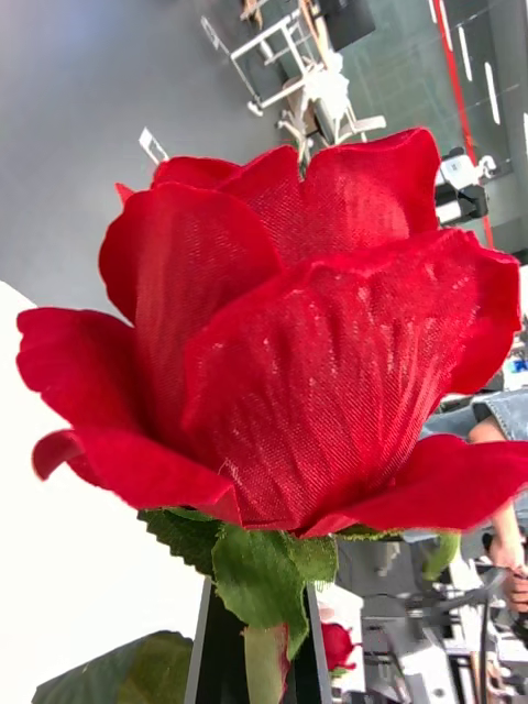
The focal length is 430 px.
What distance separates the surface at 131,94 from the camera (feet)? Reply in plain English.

Seen from the camera, the surface at 131,94 lies at a depth of 7.2 feet.

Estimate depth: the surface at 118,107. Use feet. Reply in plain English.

The depth of the surface at 118,107 is 6.8 feet.

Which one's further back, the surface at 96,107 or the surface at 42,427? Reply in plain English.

Of the surface at 96,107 and the surface at 42,427, the more remote from the camera is the surface at 96,107.

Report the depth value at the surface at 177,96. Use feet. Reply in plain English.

Seen from the camera, the surface at 177,96 lies at a depth of 8.7 feet.

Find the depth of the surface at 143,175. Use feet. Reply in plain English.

From the look of it, the surface at 143,175 is 6.9 feet from the camera.

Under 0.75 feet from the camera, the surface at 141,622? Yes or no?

no

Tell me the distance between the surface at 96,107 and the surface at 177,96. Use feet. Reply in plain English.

The surface at 177,96 lies at a distance from the surface at 96,107 of about 3.0 feet.

